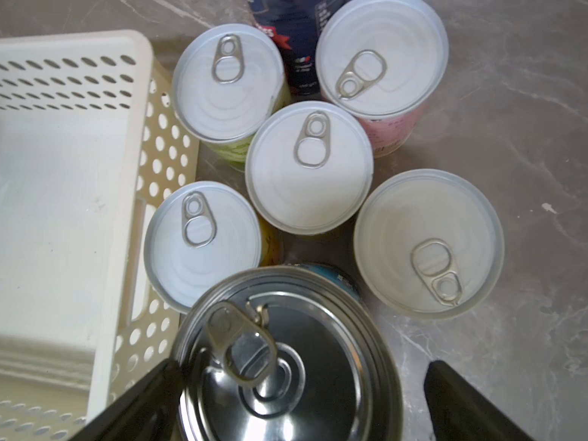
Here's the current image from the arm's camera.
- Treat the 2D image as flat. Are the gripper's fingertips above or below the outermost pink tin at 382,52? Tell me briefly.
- The gripper's fingertips appear below the outermost pink tin at 382,52 in the 2D image.
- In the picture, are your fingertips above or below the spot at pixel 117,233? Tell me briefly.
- In the picture, the fingertips are below the spot at pixel 117,233.
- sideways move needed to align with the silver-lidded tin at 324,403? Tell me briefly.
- It's 0.008 m to the right.
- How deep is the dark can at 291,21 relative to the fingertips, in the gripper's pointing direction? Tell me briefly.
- Approx. 0.126 m.
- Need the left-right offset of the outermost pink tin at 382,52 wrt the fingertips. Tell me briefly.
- Best guess: 0.048 m to the right.
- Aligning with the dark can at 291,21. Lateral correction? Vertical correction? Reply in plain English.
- 0.006 m to the left and 0.123 m up in the gripper frame.
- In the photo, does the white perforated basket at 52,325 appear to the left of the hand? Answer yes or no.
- Yes.
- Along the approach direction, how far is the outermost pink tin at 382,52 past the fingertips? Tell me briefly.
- It's 0.117 m.
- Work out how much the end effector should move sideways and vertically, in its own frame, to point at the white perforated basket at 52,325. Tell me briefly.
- It's 0.227 m to the left and 0.090 m down.
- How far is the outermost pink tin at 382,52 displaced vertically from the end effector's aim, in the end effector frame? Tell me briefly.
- Target offset 0.107 m up.
